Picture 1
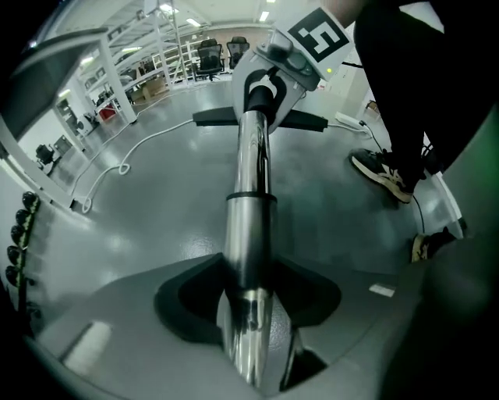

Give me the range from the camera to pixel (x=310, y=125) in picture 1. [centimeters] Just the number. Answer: 17.9
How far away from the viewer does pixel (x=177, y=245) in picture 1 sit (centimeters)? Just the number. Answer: 19.9
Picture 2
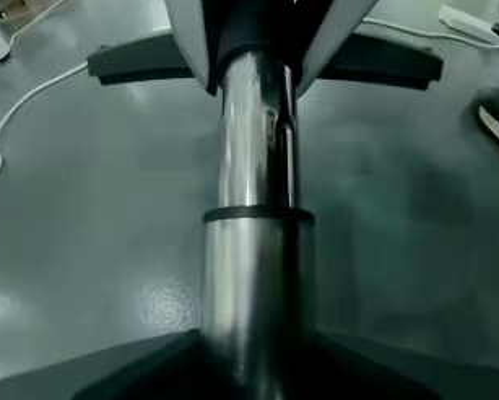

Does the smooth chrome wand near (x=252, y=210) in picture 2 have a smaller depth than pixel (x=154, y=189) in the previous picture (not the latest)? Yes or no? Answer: Yes.
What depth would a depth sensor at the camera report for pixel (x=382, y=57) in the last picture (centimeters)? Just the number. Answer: 14.4
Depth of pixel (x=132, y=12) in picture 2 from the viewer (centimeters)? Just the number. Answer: 54.2
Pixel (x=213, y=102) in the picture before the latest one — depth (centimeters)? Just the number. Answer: 59.0
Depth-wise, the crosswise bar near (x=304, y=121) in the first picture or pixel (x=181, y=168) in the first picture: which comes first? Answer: crosswise bar near (x=304, y=121) in the first picture
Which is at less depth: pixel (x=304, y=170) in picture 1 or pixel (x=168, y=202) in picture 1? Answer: pixel (x=168, y=202) in picture 1
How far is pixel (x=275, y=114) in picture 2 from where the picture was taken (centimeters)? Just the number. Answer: 11.6
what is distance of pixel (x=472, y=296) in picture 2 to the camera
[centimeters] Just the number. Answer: 18.8
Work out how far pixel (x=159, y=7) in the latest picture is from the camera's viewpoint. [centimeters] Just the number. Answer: 53.2
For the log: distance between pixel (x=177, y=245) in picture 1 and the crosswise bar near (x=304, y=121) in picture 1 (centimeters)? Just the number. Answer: 33.1
